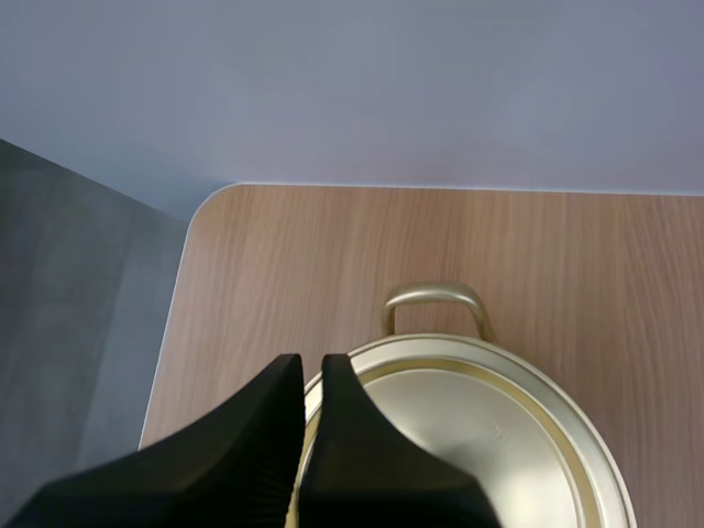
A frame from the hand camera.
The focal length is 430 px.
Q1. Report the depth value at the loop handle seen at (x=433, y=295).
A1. 8.1in.

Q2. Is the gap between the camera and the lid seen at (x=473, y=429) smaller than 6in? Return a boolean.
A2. False

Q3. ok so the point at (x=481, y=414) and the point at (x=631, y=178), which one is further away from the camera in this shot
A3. The point at (x=631, y=178).

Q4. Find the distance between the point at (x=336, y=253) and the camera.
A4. 12.7in.

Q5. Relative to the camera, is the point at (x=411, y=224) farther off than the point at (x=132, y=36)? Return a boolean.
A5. True

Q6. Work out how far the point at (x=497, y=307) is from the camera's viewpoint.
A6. 11.1in.

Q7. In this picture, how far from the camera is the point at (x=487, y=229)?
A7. 11.7in.

